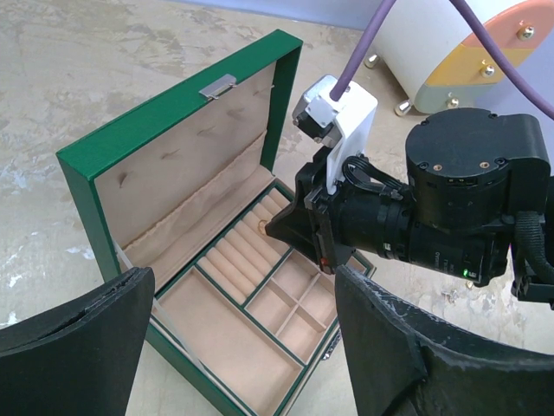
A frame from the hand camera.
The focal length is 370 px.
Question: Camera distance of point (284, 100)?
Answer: approx. 38.0 cm

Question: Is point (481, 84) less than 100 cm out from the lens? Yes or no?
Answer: yes

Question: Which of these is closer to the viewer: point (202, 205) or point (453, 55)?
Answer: point (202, 205)

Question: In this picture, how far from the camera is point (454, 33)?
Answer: approx. 56.6 cm

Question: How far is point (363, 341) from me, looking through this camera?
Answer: approx. 10.8 cm

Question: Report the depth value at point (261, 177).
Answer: approx. 44.9 cm

